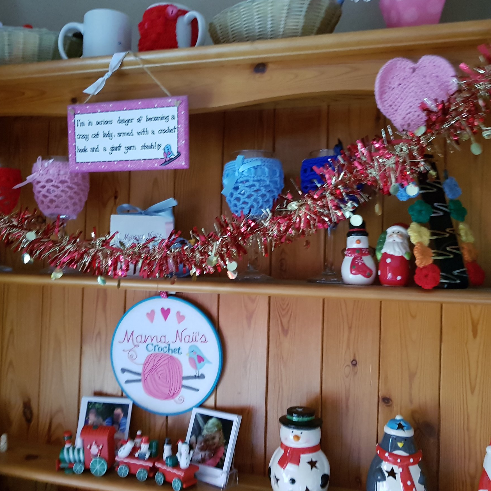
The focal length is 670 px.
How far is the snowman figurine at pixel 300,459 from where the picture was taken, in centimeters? 97.8cm
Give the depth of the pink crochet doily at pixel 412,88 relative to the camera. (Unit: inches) 34.1in
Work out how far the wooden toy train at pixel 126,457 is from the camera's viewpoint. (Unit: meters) 1.067m
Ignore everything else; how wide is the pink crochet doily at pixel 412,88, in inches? 4.3in
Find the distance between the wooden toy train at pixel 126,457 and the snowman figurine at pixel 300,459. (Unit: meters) 0.285m
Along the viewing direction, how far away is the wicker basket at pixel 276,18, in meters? 0.933m
